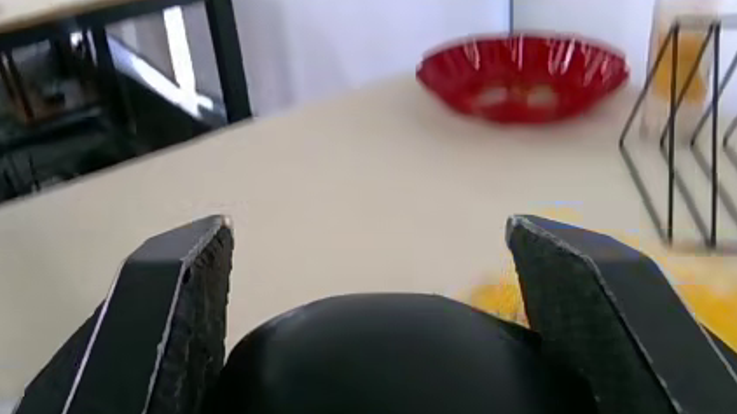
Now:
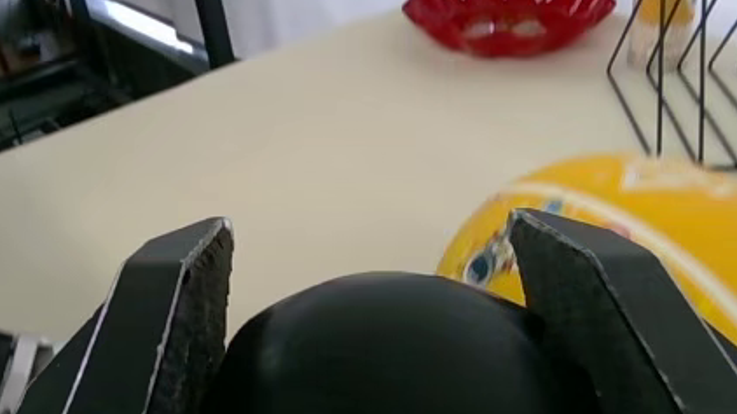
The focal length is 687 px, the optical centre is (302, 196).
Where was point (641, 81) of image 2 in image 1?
[654, 154]
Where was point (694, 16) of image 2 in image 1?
[706, 93]
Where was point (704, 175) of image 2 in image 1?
[708, 263]
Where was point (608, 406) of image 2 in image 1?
on the gripper
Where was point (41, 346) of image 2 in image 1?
hidden
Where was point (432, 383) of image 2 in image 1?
on the gripper
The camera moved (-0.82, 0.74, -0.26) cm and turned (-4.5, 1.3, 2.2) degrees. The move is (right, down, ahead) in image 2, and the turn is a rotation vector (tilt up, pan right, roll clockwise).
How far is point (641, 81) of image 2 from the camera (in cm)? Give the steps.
In image 1: (654, 154)
Lens distortion: small
Without the rotation = (654, 154) rotated by (4.5, -1.3, -2.2) degrees = (635, 87)
Shift in x = 635 − 641 = -6 px, too small to triangulate
Estimated depth ≈ 64.6 cm
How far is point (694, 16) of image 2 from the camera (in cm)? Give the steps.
In image 1: (706, 93)
Lens distortion: small
Without the rotation = (706, 93) rotated by (4.5, -1.3, -2.2) degrees = (686, 23)
Shift in x = 686 − 694 = -8 px, too small to triangulate
Estimated depth ≈ 63.9 cm
